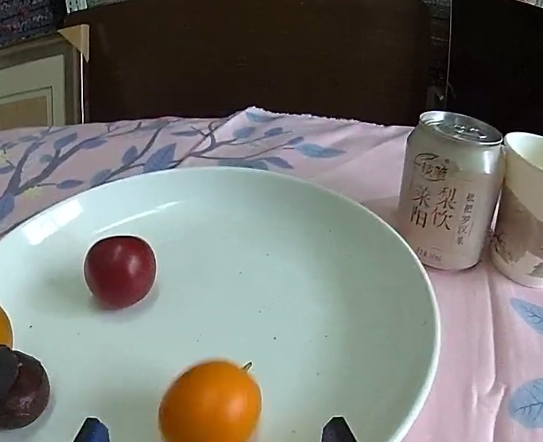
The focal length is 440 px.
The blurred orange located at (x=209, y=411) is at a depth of 14.0 centimeters.
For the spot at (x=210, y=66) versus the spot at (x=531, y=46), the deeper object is the spot at (x=210, y=66).
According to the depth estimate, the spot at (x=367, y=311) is 21.7 centimeters from the camera.
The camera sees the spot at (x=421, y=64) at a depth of 93.3 centimeters.
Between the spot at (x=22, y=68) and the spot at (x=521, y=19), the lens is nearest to the spot at (x=521, y=19).
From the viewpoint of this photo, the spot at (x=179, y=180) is 30.4 centimeters away.
